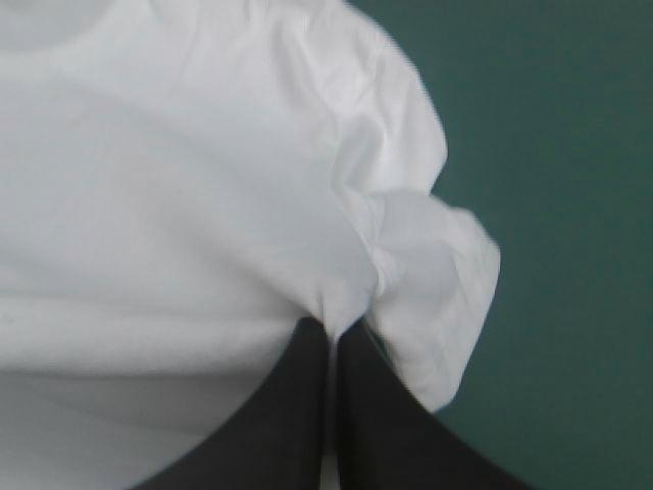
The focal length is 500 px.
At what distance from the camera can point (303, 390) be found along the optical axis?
3.38 inches

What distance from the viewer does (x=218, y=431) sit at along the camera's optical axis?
0.074 metres

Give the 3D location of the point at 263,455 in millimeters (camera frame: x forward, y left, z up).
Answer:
(66, 8, -31)

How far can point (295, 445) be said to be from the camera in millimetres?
70

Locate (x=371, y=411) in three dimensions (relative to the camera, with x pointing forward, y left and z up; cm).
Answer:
(7.9, -0.7, -3.0)

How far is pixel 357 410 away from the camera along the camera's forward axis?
8.0cm

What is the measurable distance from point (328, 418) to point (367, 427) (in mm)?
36

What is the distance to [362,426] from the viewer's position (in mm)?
75

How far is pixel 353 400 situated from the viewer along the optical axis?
3.29 inches

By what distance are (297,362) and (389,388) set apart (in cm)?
1.8

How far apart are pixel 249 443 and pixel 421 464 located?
0.023 metres

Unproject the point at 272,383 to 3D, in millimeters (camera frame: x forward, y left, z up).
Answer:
(88, 9, -28)

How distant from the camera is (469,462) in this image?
0.066 metres

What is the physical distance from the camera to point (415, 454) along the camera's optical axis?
0.067 metres

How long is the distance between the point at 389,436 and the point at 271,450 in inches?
0.66

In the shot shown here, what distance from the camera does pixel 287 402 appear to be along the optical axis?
3.21 inches
